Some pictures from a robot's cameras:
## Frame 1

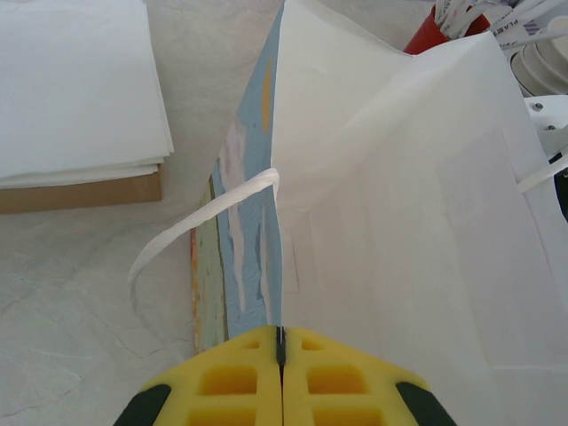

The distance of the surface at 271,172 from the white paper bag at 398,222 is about 14.6 cm.
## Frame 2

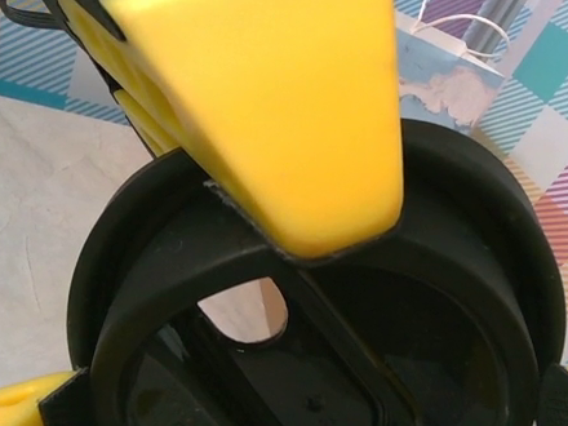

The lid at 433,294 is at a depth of 7.0 cm.
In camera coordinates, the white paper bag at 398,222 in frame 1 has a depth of 23.1 cm.
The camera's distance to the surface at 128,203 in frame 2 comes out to 8.0 cm.
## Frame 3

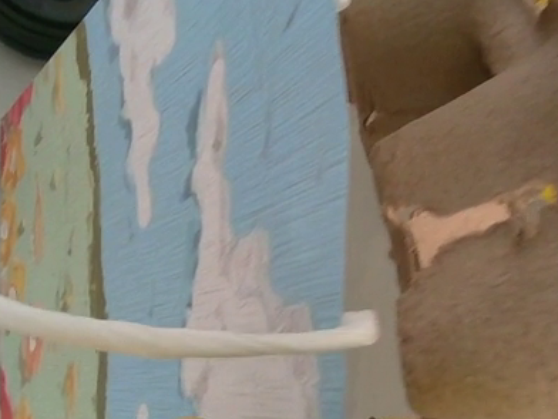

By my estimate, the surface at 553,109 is 8.9 cm from the camera.
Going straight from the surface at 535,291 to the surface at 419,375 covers 2.1 cm.
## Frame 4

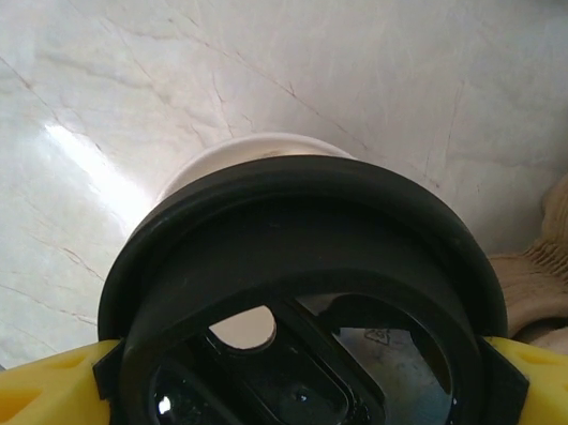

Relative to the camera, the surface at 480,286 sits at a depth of 8.5 cm.
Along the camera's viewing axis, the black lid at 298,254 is 6.8 cm out.
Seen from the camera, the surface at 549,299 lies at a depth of 15.9 cm.
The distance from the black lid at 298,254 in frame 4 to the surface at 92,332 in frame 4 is 24.5 cm.
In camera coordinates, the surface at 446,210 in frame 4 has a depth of 8.2 cm.
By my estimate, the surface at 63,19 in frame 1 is 34.6 cm from the camera.
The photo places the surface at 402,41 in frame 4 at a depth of 22.0 cm.
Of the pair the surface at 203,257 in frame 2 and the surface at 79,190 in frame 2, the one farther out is the surface at 79,190 in frame 2.
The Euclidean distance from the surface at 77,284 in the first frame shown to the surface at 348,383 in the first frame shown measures 31.8 cm.
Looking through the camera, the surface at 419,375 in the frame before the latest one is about 8.5 cm away.
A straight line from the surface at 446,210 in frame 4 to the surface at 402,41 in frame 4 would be 16.8 cm long.
